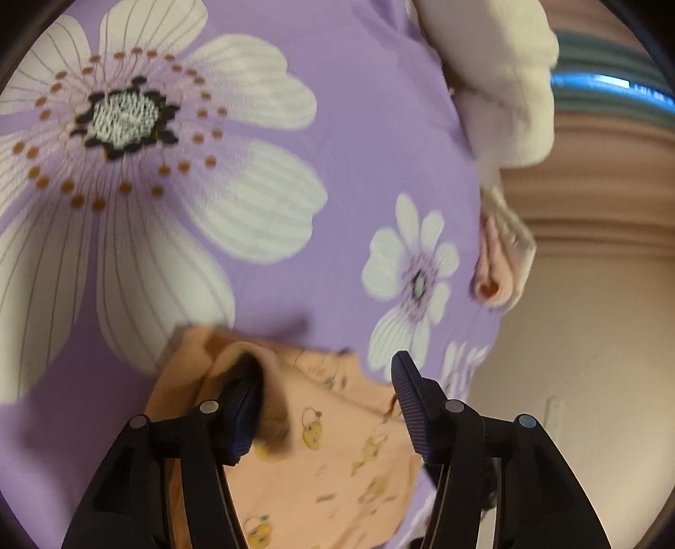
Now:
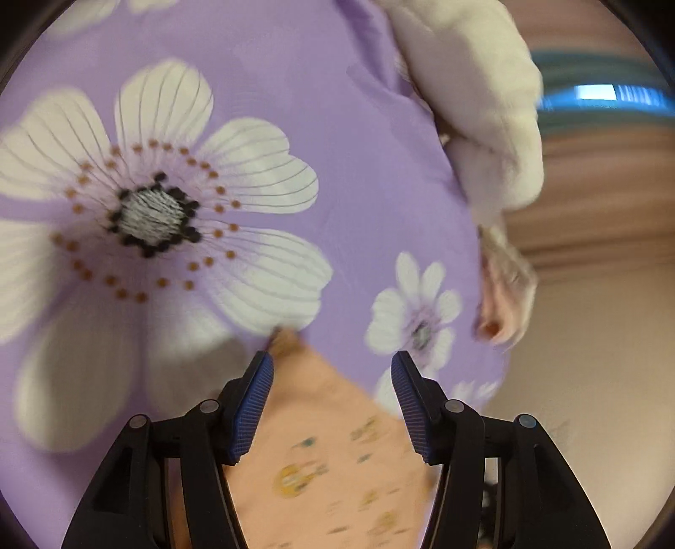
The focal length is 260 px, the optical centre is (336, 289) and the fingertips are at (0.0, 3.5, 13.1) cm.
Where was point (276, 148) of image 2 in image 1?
[272, 66]
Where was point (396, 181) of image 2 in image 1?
[400, 121]
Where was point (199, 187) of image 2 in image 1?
[182, 92]
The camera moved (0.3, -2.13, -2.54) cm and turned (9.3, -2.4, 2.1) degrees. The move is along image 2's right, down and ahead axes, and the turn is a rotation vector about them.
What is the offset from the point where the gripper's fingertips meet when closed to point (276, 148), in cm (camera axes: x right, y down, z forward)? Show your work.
Match in image 1: (272, 66)
Lens distortion: too large to triangulate
Depth by eye ≈ 17.4 cm
Right of the camera ≈ -4.6 cm
Down from the camera ≈ -10.7 cm
From the fingertips = (right, down, depth) - fingertips = (-4.6, -10.7, 17.4) - (0.0, 3.5, 13.1) = (-4.6, -14.2, 4.3) cm
Between the fingers? no
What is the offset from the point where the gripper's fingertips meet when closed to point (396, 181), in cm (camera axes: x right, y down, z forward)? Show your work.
Match in image 1: (400, 121)
Lens distortion: too large to triangulate
Depth by eye ≈ 30.8 cm
Right of the camera ≈ 7.8 cm
Down from the camera ≈ -13.9 cm
From the fingertips = (right, down, depth) - fingertips = (7.8, -13.9, 30.8) - (0.0, 3.5, 13.1) = (7.8, -17.4, 17.7) cm
Between the fingers? no
